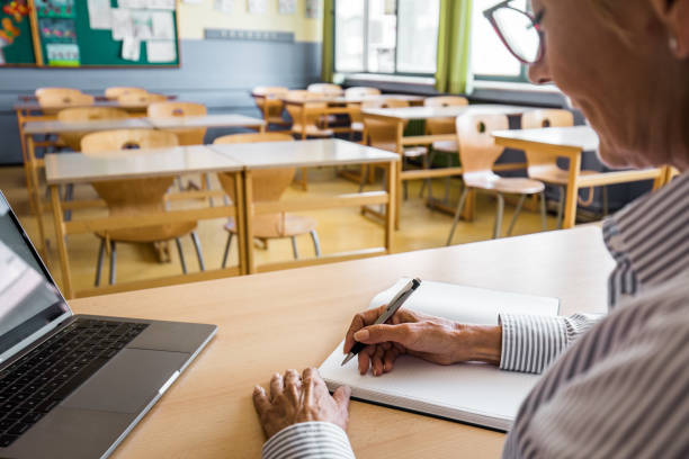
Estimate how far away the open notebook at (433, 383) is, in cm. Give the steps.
Opposite edges: (342, 340), (535, 383)
True size: about 24.2 cm
Apparent size = sqrt((535 - 342)^2 + (383 - 340)^2) = 198 px
Focal length: about 560 px
Distance = focal length * true size / apparent size = 560 * 24.2 / 198 = 68.4 cm
